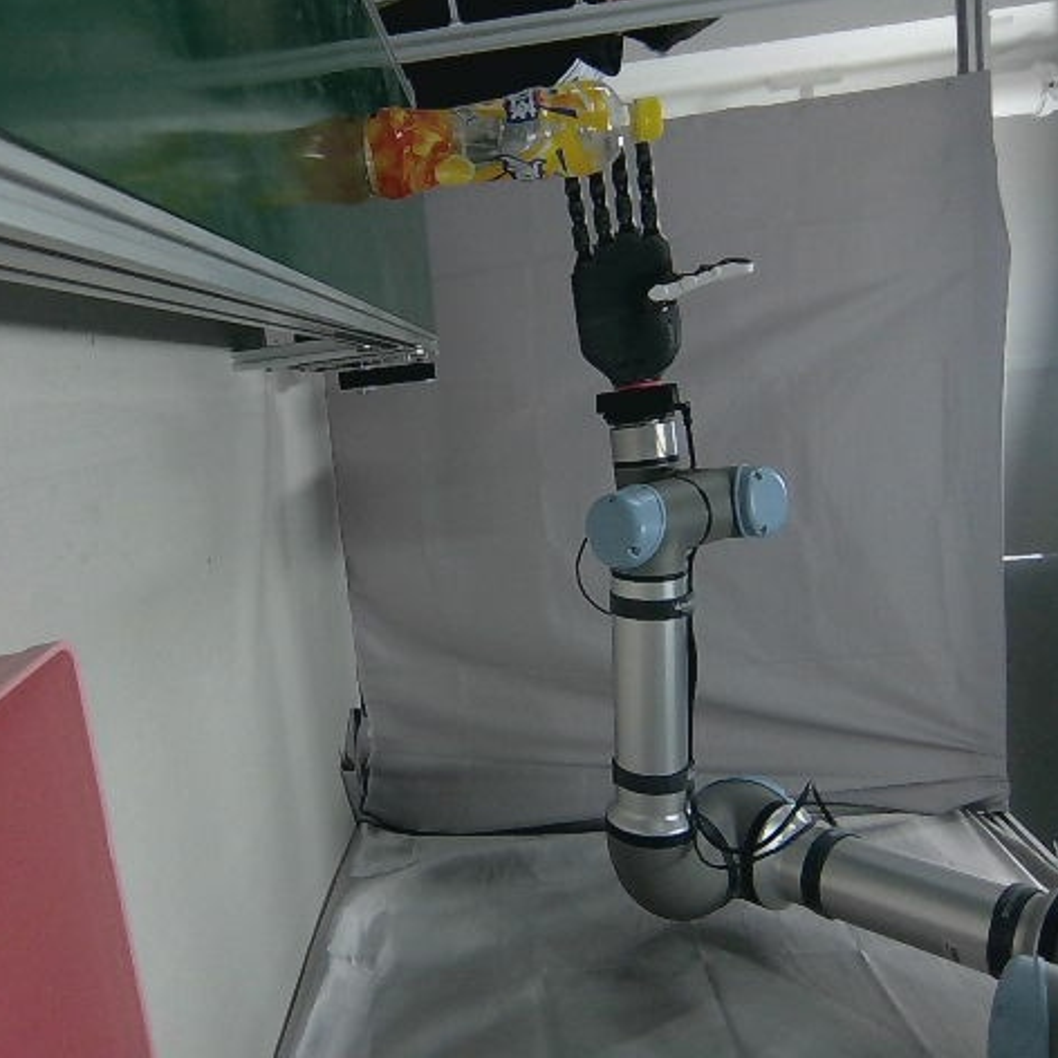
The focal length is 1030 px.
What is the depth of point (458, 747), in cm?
156.6
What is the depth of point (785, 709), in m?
1.495
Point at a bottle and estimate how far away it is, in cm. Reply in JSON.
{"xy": [570, 128], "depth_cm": 89.0}
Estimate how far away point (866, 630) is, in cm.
146.7
